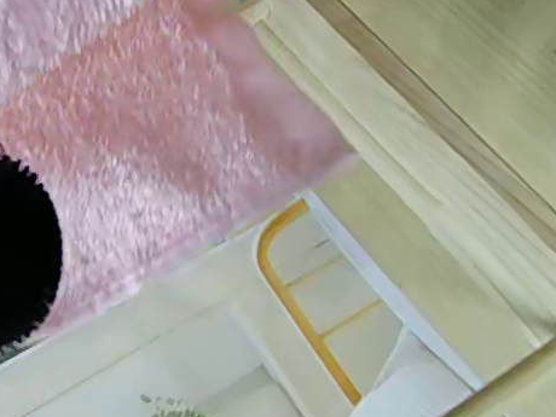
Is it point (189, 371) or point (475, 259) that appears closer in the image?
point (475, 259)

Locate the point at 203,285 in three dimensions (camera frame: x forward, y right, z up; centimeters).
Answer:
(59.8, -6.8, -7.0)

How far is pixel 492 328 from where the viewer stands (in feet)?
1.363

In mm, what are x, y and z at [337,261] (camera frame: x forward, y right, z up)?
(637, 50, -50)

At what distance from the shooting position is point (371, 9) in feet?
1.103

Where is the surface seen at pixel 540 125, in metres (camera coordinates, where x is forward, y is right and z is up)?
(0.292, 0.097, 0.031)

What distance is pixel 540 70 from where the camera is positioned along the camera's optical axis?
0.279m

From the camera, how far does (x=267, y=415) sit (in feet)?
1.825

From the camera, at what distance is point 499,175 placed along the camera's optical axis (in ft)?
1.059

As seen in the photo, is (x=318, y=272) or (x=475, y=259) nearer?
(x=475, y=259)

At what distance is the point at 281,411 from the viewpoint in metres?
0.561

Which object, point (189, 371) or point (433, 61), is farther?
point (189, 371)

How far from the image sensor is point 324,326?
60.5cm

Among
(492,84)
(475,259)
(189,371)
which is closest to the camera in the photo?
(492,84)

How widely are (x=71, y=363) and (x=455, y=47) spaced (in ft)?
1.275

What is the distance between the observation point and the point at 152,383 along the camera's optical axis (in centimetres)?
54.3

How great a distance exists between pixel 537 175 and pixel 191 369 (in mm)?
340

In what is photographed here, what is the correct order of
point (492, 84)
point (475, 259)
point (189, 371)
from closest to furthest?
point (492, 84) → point (475, 259) → point (189, 371)

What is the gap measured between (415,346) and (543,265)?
287 mm

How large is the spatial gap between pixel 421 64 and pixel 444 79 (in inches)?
0.53

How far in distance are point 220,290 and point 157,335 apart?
2.83 inches

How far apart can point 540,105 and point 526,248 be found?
0.248 feet

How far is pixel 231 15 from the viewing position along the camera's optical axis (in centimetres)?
43.1
